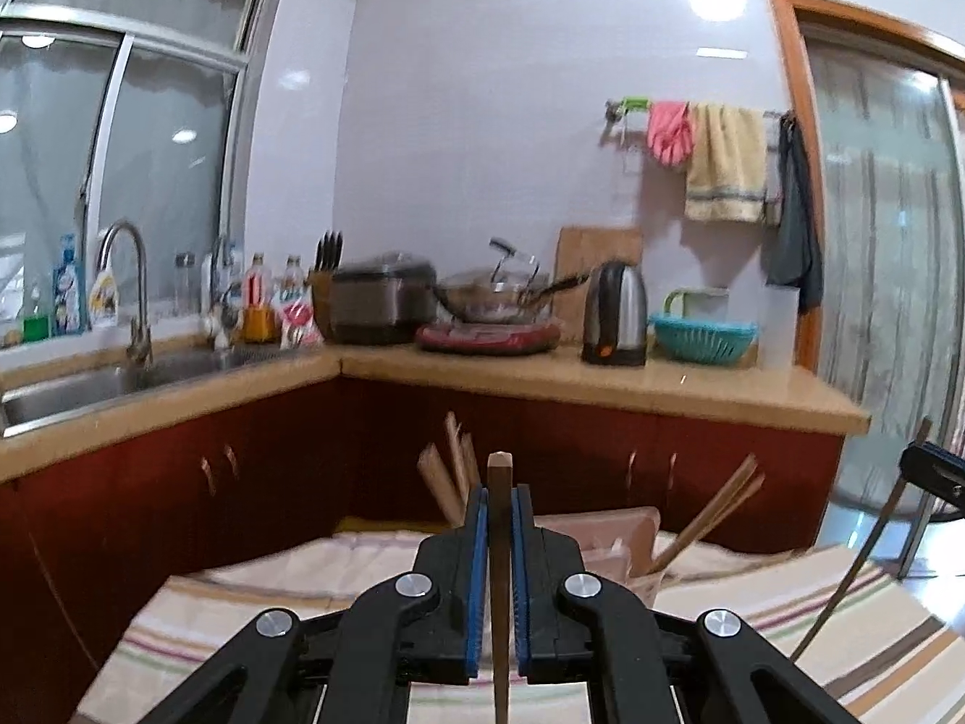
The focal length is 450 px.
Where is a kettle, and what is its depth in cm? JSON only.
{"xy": [617, 305], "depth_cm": 89.7}
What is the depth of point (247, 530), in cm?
75.9
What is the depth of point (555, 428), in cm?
84.0
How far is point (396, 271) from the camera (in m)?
1.119
